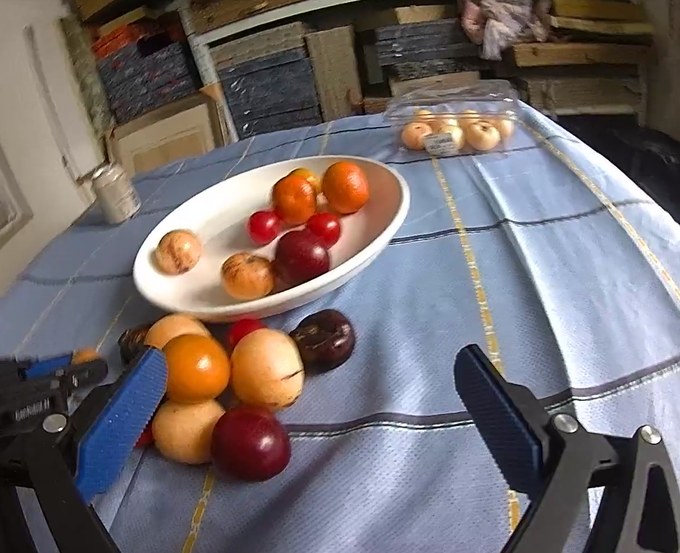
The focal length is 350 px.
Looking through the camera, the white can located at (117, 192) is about 46.1 cm away.
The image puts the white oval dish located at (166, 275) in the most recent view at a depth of 30.0 cm.
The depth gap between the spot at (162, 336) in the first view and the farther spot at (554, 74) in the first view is 77.7 cm.
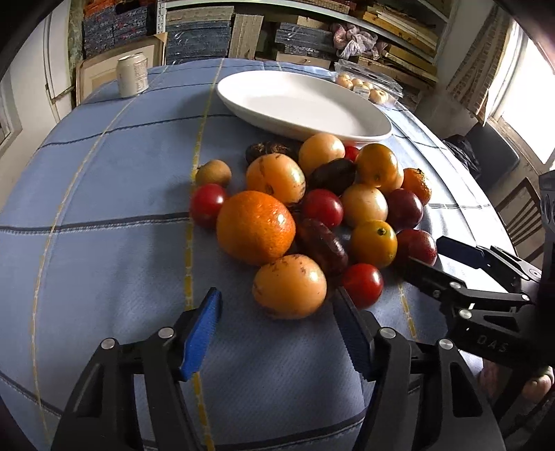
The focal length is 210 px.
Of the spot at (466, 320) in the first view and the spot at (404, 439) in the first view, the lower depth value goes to the spot at (404, 439) in the first view.
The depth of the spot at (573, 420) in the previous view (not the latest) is 6.9 cm.
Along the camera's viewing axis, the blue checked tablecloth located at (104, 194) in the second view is 15.1 cm out.
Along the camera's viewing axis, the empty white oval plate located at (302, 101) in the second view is 30.4 cm out.
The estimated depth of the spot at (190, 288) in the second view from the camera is 12.6 cm.
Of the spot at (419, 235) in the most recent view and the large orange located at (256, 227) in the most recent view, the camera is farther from the spot at (419, 235) in the most recent view.
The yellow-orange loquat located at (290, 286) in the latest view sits 10.4 cm from the camera.
